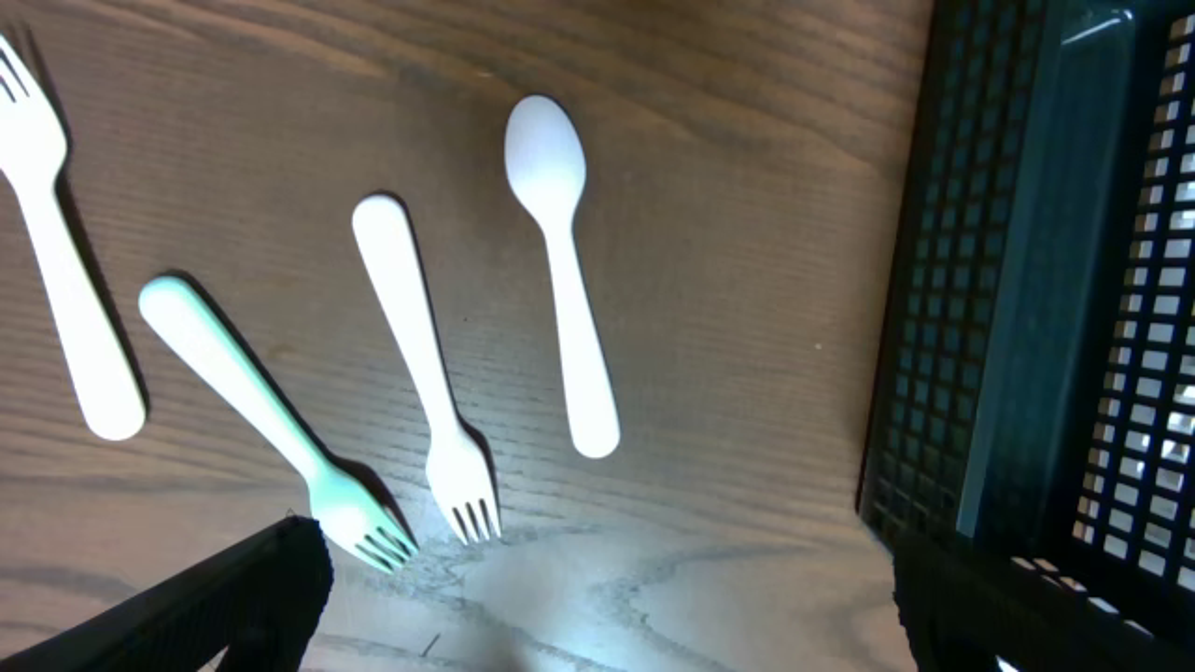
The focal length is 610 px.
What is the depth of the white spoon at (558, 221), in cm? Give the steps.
Real size: about 16.0 cm
Endpoints: (528, 97), (614, 447)
Size in the image = sqrt((614 - 528)^2 + (447 - 97)^2) = 360 px
Distance = focal length * real size / size in the image = 610 * 16.0 / 360 = 27.1 cm
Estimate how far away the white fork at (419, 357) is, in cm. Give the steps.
Real size: about 16.0 cm
Endpoints: (368, 197), (479, 539)
Size in the image = sqrt((479 - 368)^2 + (539 - 197)^2) = 360 px
Distance = focal length * real size / size in the image = 610 * 16.0 / 360 = 27.1 cm
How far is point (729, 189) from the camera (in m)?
0.276
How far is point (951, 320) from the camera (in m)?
0.240
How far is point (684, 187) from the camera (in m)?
0.273
